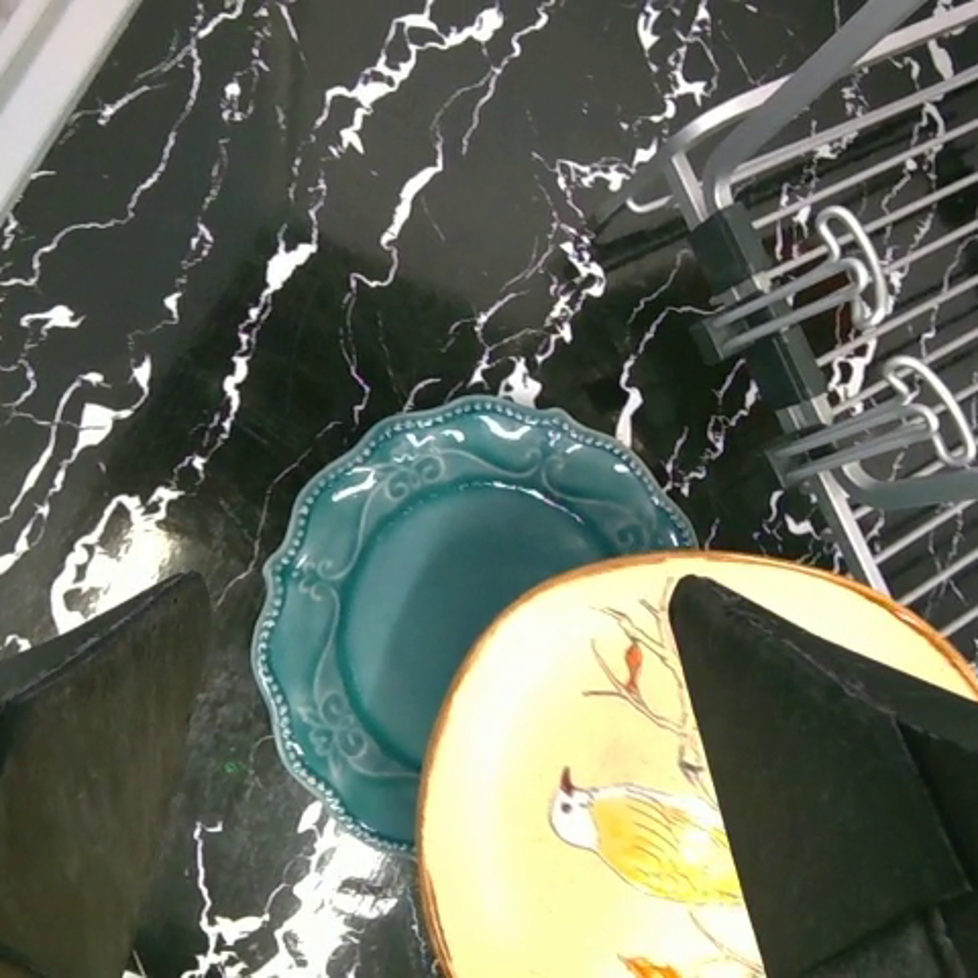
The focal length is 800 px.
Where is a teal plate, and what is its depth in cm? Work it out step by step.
Location: (469, 500)
Endpoints: (279, 751), (581, 428)
Apparent size = sqrt((581 - 279)^2 + (751 - 428)^2) = 442 px
Physical size ≈ 18.9 cm
Distance from the camera = focal length * physical size / apparent size = 800 * 18.9 / 442 = 34.2 cm
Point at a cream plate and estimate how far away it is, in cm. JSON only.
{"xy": [573, 856], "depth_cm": 28.4}
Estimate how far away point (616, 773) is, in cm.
28.3
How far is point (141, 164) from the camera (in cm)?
35.0
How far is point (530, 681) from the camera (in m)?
0.282
